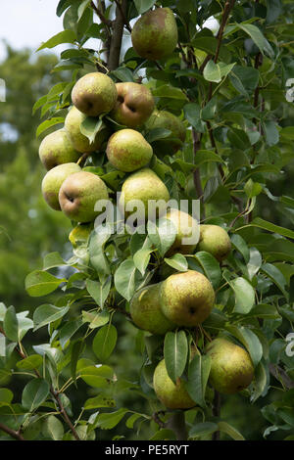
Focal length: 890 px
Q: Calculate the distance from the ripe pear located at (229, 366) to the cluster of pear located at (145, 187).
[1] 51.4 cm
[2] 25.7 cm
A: 2
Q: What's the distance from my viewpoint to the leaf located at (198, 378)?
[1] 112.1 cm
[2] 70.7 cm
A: 1
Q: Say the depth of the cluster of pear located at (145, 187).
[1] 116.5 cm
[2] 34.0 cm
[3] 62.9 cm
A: 1
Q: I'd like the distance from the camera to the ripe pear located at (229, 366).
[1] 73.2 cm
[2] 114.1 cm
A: 2
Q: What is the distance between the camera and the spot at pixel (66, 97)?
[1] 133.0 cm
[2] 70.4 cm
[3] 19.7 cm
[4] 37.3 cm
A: 1
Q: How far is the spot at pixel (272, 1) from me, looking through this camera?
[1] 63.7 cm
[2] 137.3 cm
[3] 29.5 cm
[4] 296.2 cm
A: 2
